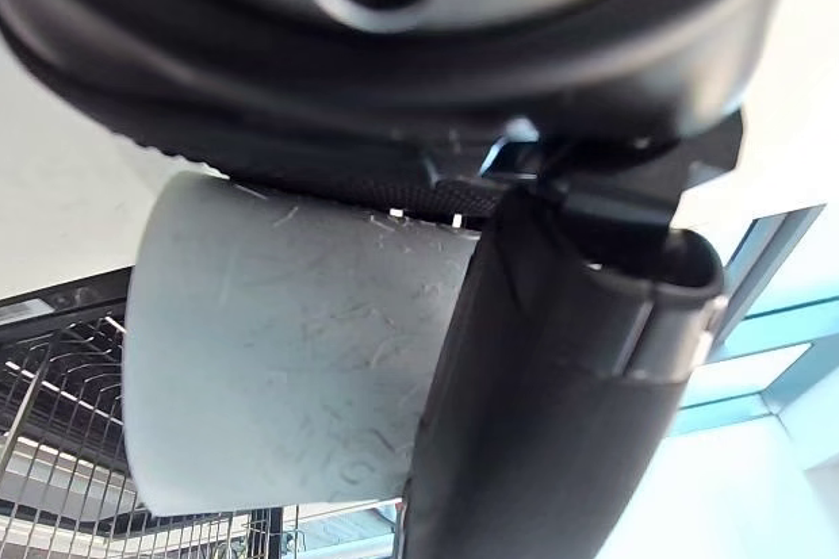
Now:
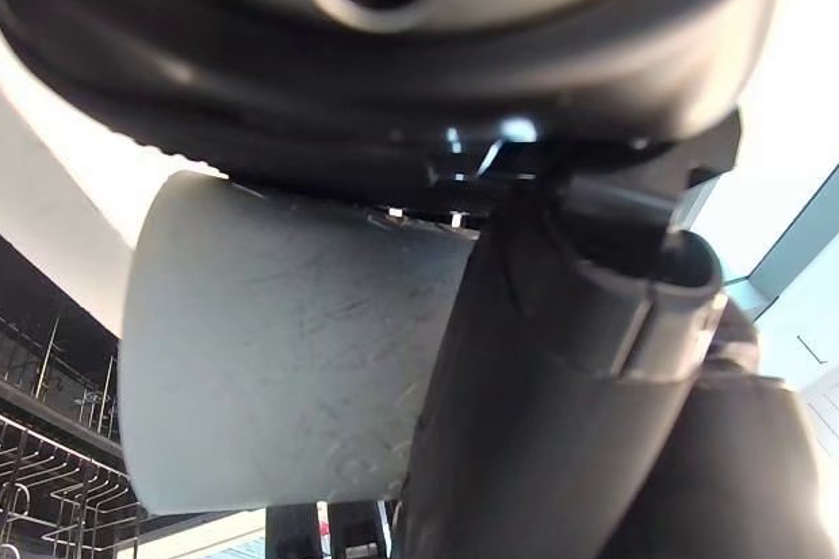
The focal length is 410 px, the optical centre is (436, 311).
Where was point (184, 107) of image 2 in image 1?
on the gripper
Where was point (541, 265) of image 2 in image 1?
on the gripper
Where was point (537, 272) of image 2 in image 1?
on the gripper
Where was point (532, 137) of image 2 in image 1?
on the gripper
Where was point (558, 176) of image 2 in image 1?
on the gripper
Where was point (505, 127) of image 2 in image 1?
on the gripper
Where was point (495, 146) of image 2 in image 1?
on the gripper
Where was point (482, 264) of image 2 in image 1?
on the gripper
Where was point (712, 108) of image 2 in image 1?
on the gripper
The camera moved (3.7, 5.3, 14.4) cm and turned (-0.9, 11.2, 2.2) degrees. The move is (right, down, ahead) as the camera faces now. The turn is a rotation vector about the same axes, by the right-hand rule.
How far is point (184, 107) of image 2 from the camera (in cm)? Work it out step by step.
In image 1: it moves with the camera, so can't triangulate
Estimated depth: about 5.3 cm
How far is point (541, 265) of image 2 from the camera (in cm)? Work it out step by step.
In image 1: it moves with the camera, so can't triangulate
Estimated depth: about 5.3 cm
